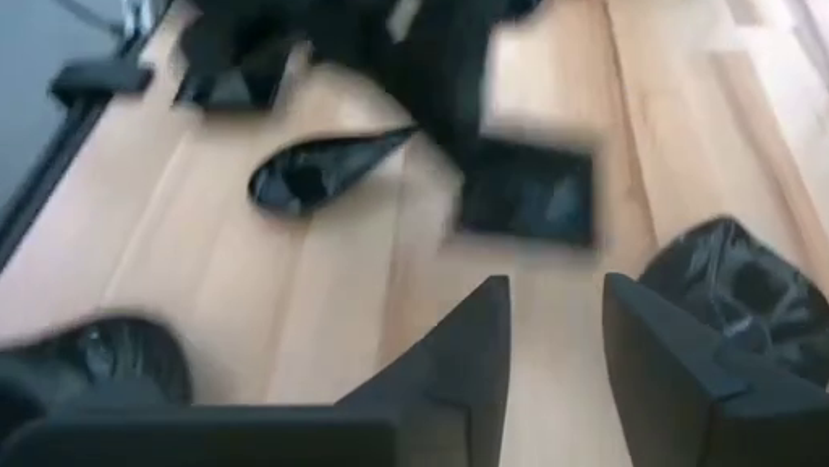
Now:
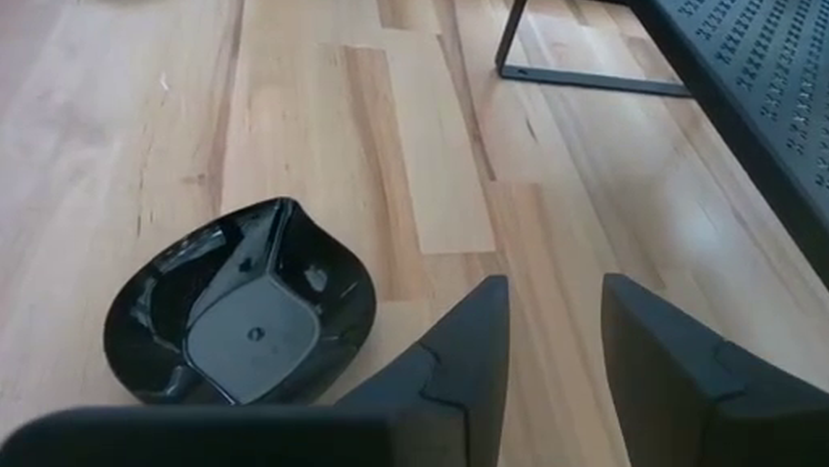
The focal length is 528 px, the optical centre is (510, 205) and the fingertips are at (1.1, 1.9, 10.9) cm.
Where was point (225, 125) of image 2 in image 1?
[632, 140]
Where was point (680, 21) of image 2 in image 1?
out of view
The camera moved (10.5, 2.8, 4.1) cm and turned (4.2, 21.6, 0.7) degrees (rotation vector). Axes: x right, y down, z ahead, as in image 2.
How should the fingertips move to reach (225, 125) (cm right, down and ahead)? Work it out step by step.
Same point in image 1: (632, 140)
Lens distortion: small
Corrected for the turn = (632, 140) rotated by (-4.2, -21.6, -0.7) degrees = (429, 180)
Disparity in x = 429 − 225 = 204 px
Pixels from centre = 429 − 510 = -81 px
Depth = (focal length × move right − pixels from centre × move ahead) / disparity = (528 × 10.5 − (-81) × 4.1) / 204 = (5544 − (-332.1)) / 204 = 5876.1 / 204 = 28.8 cm
Right of the camera ≈ -15.7 cm
Down from the camera ≈ -4.4 cm
From the fingertips = (right, down, depth) − fingertips = (-15.7, -4.4, 28.8) − (1.1, 1.9, 10.9) = (-16.8, -6.3, 17.9) cm
Is that point where the fingertips would close? no
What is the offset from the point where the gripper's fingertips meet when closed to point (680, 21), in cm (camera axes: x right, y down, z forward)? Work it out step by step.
Same point in image 1: out of view, so can't triangulate
Estimated depth ≈ 21.0 cm
Right of the camera = (x − centre x) × depth / focal length = (680 − 510) × 21.0 / 528 = 6.8 cm
Down from the camera = (y − centre y) × depth / focal length = (21 − 205) × 21.0 / 528 = -7.3 cm
From the fingertips = (right, down, depth) − fingertips = (6.8, -7.3, 21.0) − (1.1, 1.9, 10.9) = (5.7, -9.2, 10.1) cm
Is that point where the fingertips would close? no
